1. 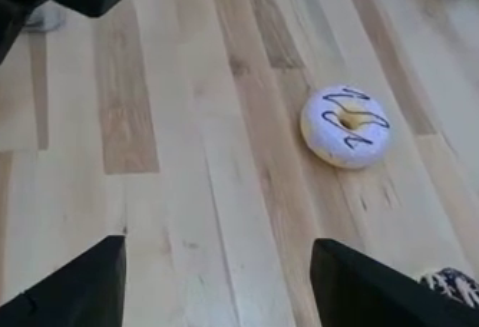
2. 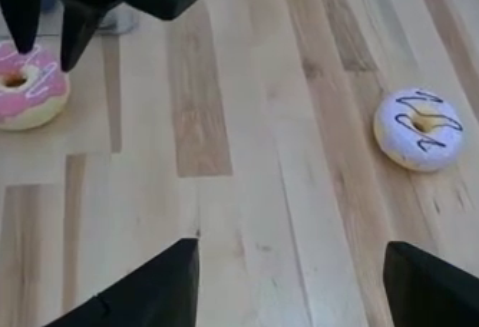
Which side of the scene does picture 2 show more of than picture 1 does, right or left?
left
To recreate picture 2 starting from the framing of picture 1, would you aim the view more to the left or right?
left
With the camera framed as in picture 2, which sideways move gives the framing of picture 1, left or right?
right
